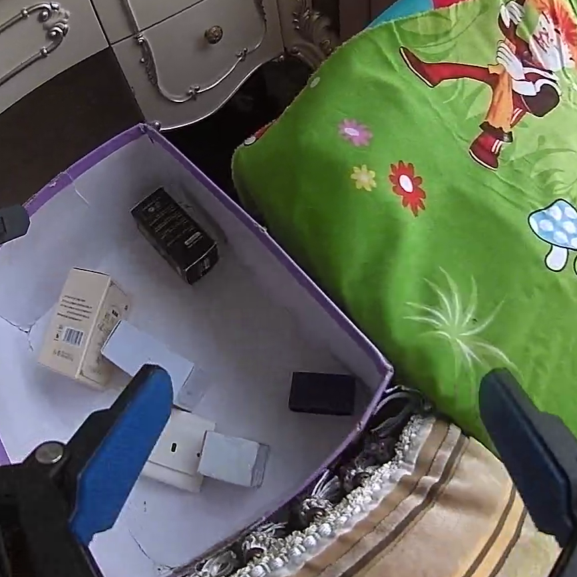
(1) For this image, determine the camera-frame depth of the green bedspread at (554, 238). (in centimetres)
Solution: 24.7 cm
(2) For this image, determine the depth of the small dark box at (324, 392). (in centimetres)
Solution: 29.3 cm
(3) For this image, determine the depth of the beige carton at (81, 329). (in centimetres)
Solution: 29.7 cm
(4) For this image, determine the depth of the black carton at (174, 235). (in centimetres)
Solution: 35.4 cm
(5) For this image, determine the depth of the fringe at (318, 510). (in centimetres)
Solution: 17.0 cm
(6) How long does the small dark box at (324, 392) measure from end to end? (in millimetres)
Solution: 49 mm
